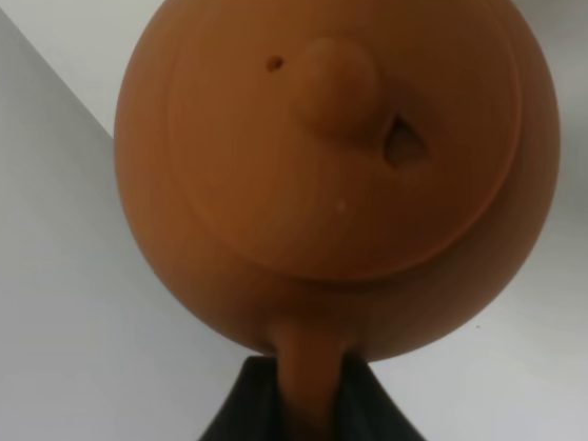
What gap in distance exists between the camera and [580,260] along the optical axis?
230mm

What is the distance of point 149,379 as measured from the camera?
44.5cm

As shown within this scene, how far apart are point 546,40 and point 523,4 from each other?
13 mm

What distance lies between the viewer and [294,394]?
97mm

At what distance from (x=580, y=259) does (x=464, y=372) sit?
0.109m

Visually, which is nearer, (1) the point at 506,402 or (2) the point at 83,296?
(1) the point at 506,402

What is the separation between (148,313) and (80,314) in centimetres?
4.5

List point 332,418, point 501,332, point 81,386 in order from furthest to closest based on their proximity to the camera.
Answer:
point 81,386 → point 501,332 → point 332,418

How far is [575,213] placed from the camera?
0.721 ft

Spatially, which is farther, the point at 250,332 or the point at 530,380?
the point at 530,380

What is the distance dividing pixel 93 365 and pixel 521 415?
27.1 cm

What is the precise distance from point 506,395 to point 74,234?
0.961ft

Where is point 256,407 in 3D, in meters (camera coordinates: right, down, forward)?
(-0.005, 0.025, 0.087)

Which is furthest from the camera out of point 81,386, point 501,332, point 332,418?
point 81,386

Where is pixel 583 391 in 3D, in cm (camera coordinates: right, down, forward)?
(11.8, 7.0, 26.7)

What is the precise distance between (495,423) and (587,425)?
0.183 feet

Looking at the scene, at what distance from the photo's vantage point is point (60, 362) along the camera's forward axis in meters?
0.425

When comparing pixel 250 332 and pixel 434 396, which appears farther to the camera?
pixel 434 396

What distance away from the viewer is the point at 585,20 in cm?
18.1

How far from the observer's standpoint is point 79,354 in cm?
42.9

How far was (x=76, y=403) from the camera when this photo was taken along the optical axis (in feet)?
1.394

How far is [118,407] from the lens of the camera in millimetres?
433

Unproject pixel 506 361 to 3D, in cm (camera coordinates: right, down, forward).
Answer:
(9.5, 6.3, 29.2)
